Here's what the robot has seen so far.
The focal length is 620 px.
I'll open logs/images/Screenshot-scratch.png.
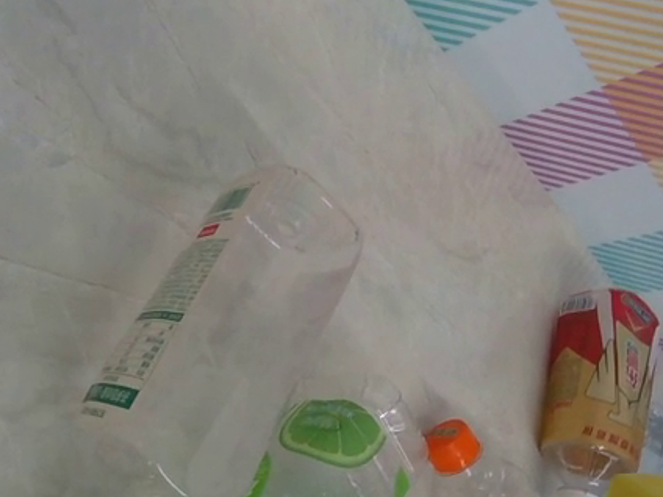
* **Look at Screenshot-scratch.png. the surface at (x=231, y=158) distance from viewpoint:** 31.2 cm
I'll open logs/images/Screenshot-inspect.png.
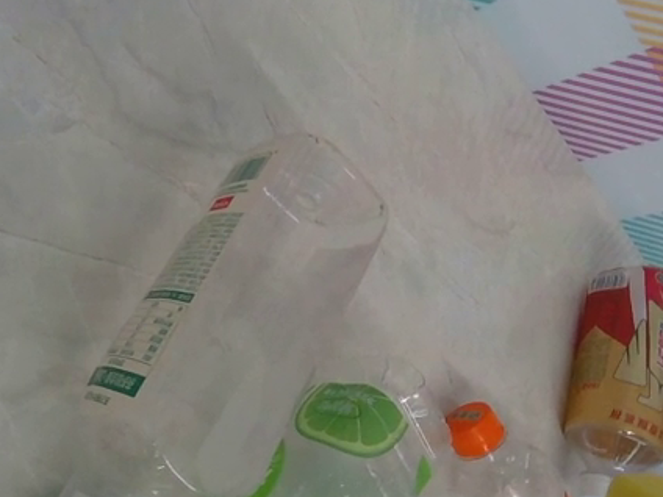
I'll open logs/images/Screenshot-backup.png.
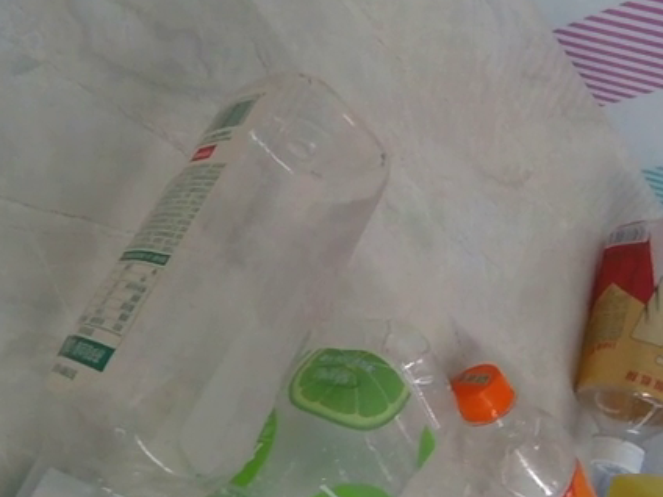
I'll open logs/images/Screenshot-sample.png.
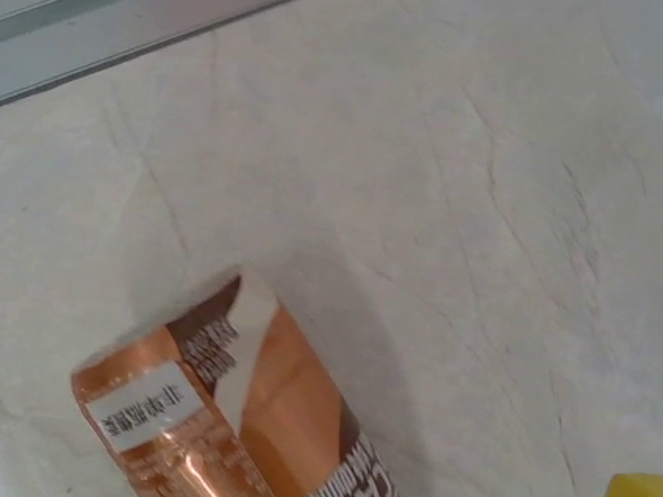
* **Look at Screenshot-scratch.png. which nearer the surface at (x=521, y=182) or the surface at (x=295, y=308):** the surface at (x=295, y=308)
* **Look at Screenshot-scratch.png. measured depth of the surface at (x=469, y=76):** 51.8 cm
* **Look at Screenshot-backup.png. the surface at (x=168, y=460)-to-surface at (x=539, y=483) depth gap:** 15.3 cm
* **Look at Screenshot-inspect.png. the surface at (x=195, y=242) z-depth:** 21.8 cm
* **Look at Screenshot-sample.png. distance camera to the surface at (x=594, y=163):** 23.0 cm
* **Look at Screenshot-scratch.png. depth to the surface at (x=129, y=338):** 22.1 cm
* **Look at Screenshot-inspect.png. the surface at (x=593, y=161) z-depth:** 55.9 cm
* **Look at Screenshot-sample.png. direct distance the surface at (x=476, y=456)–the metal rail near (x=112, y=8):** 20.7 cm
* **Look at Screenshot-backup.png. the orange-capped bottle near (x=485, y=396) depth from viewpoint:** 32.0 cm
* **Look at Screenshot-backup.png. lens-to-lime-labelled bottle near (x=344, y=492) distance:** 20.8 cm
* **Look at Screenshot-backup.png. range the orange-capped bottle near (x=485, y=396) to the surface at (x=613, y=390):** 13.7 cm
